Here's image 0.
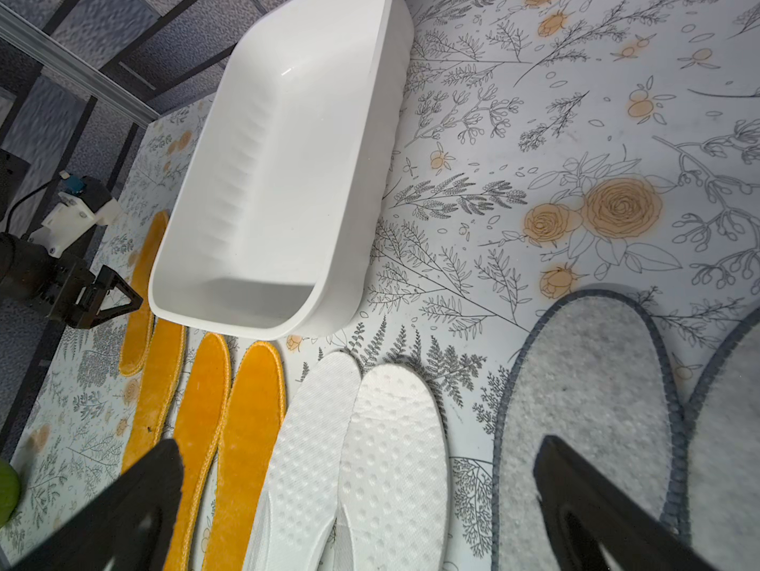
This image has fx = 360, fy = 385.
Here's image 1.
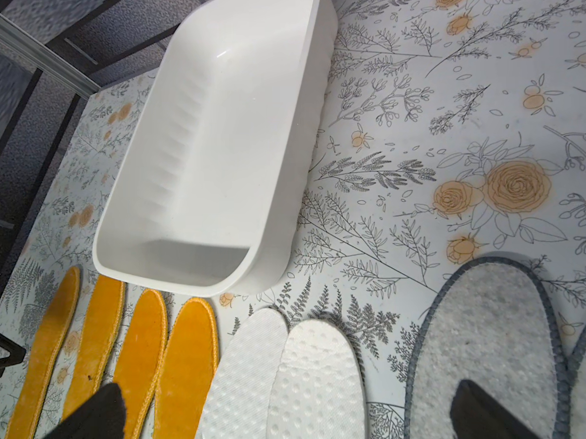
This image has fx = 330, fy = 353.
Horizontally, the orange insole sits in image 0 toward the left.
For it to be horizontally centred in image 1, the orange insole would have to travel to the right.
